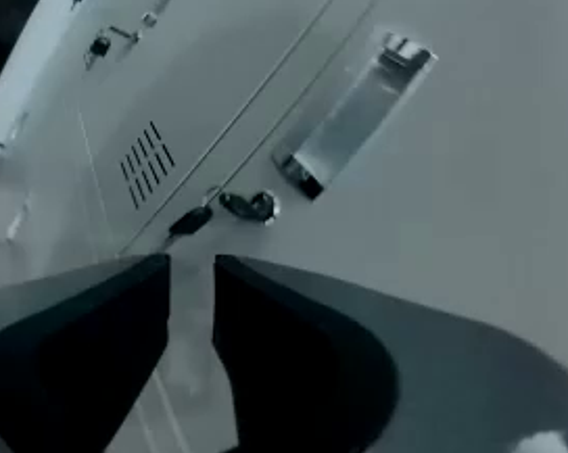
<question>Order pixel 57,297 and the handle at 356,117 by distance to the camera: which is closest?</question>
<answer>Between pixel 57,297 and the handle at 356,117, the lens is nearest to pixel 57,297.</answer>
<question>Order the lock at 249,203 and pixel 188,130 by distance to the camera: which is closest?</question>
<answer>Between the lock at 249,203 and pixel 188,130, the lens is nearest to the lock at 249,203.</answer>
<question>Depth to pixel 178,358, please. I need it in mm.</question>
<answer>The range from the camera to pixel 178,358 is 240 mm.</answer>
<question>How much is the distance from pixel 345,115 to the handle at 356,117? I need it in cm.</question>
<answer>From pixel 345,115 to the handle at 356,117 it is 0.7 cm.</answer>
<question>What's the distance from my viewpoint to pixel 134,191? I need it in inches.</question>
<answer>Seen from the camera, pixel 134,191 lies at a depth of 10.9 in.</answer>
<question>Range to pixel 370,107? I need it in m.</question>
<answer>Looking through the camera, pixel 370,107 is about 0.185 m away.</answer>
